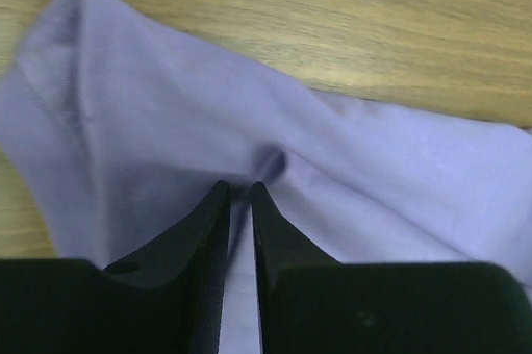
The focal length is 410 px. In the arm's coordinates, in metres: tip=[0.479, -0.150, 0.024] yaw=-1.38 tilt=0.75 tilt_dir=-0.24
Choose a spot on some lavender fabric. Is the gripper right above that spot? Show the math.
Lavender fabric: at (181, 136)
Where the gripper would land: (238, 184)
Gap right in the image ≈ -0.020 m
Gap up in the image ≈ 0.020 m
Image right, in the arm's axes = (cos(yaw), sin(yaw)) = (cos(-1.38), sin(-1.38)) = (0.190, -0.982)
Image up, in the arm's axes = (-sin(yaw), cos(yaw)) = (0.982, 0.190)
Move = gap right × image right + gap up × image up = -0.020 × (0.190, -0.982) + 0.020 × (0.982, 0.190) = (0.016, 0.023) m
Target = tip + move = (0.479, -0.150) + (0.016, 0.023) = (0.495, -0.127) m
Length of the move = √(0.016² + 0.023²) = 0.028 m
Lined up (within 0.02 m)? 0.028 ≥ 0.02, so no
